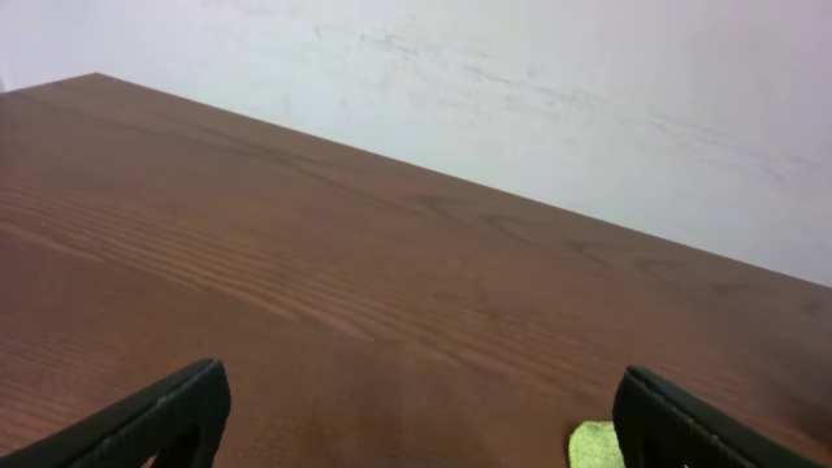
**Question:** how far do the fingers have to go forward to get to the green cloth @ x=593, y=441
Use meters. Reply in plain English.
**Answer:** The axial distance from the jaws to the green cloth @ x=593, y=441 is 0.130 m.

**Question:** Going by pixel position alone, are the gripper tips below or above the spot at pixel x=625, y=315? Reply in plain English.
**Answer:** The gripper tips appear below the spot at pixel x=625, y=315 in the picture.

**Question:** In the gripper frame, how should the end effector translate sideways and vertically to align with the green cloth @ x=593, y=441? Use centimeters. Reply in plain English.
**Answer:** To line the gripper up with the green cloth @ x=593, y=441 in its own frame, it should move 12.2 cm right and 18.7 cm down.

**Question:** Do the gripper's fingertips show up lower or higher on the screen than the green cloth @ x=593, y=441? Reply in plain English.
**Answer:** In the picture, the gripper's fingertips appear higher than the green cloth @ x=593, y=441.

